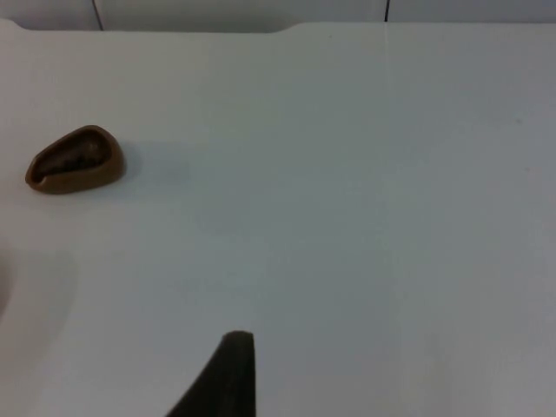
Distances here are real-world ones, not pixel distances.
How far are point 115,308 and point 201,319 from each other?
0.074m

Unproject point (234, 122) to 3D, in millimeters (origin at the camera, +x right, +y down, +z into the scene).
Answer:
(-48, -113, 594)

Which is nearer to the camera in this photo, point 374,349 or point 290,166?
point 374,349

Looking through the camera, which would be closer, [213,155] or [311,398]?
[311,398]

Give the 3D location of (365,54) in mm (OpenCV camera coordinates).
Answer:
(111, -214, 673)

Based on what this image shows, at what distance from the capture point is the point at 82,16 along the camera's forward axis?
746 millimetres

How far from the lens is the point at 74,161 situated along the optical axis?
0.534 metres

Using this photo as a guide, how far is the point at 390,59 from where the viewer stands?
2.178ft

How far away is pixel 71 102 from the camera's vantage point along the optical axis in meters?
0.627

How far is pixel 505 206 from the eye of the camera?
50.2cm

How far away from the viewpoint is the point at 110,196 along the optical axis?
527mm

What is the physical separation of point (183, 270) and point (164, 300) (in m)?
0.032

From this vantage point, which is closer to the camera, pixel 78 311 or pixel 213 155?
pixel 78 311

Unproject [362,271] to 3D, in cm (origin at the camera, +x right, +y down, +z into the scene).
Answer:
(7.4, 4.1, 45.8)

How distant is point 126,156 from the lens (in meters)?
0.563

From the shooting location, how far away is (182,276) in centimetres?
46.1

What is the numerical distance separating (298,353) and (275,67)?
38.7cm

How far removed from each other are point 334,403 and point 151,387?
0.444 feet

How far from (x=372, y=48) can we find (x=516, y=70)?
0.175m

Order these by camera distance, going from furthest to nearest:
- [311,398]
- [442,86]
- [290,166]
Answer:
[442,86], [290,166], [311,398]

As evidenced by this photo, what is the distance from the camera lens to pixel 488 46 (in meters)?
0.674

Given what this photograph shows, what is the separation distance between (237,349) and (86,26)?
768mm

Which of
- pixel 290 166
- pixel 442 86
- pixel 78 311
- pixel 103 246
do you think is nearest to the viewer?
pixel 78 311
